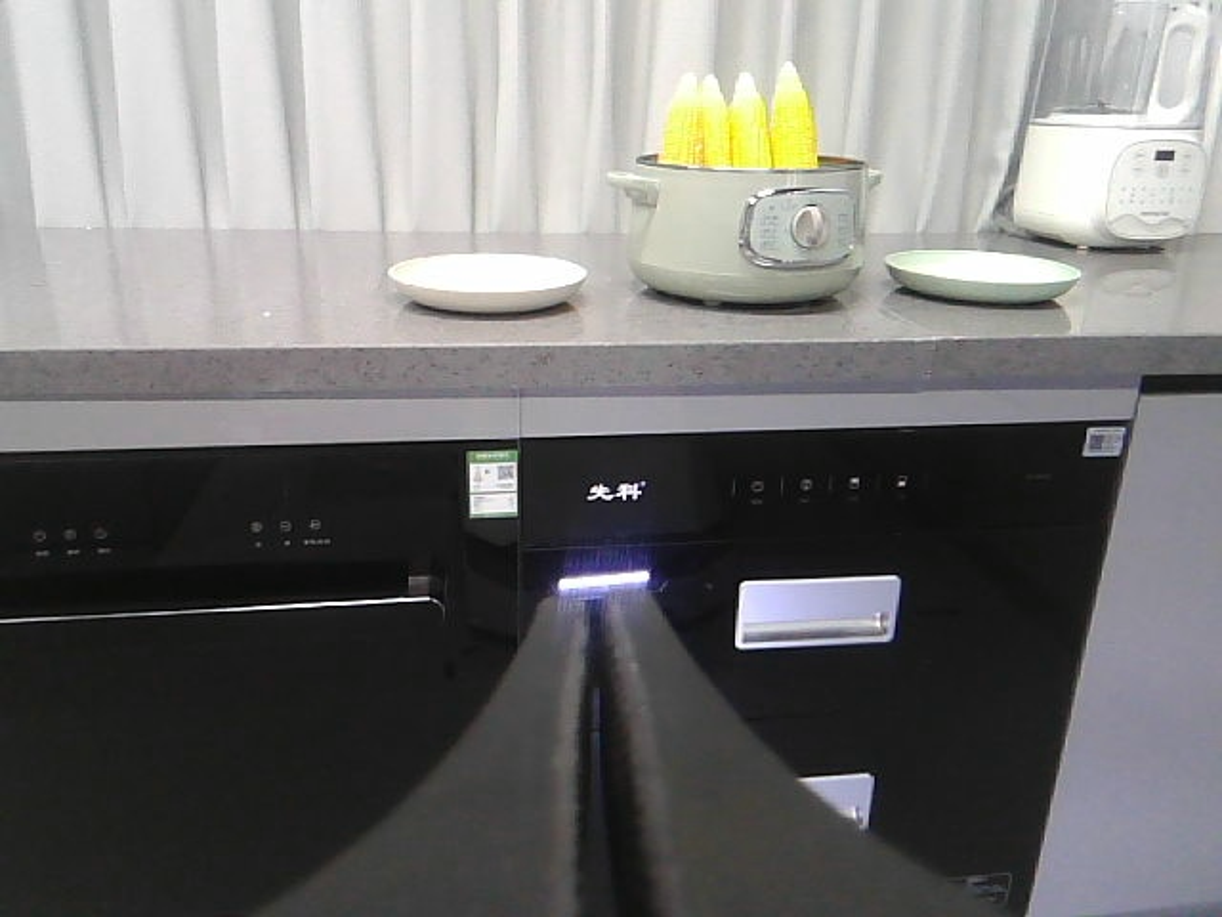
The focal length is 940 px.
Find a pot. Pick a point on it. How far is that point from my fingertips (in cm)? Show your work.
Where the fingertips would meet: pixel (588, 654), depth ~ 12.0 cm
Pot: pixel (715, 234), depth ~ 89.5 cm
Ahead = object depth - fingertip depth = 89.5 - 12.0 = 77.5 cm
Right of the fingertips ~ 12.1 cm
Down from the fingertips ~ -20.4 cm
Straight-line distance = sqrt(ahead**2 + right**2 + down**2) = sqrt(77.5**2 + 12.1**2 + (-20.4)**2) = 81.0 cm
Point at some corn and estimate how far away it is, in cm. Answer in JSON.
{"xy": [795, 142], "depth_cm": 99.7}
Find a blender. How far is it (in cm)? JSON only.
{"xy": [1114, 163], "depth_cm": 125.7}
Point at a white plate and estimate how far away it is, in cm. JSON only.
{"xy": [1003, 285], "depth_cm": 94.3}
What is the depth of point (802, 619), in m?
0.938
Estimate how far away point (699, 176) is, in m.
0.890
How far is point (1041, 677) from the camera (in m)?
1.001
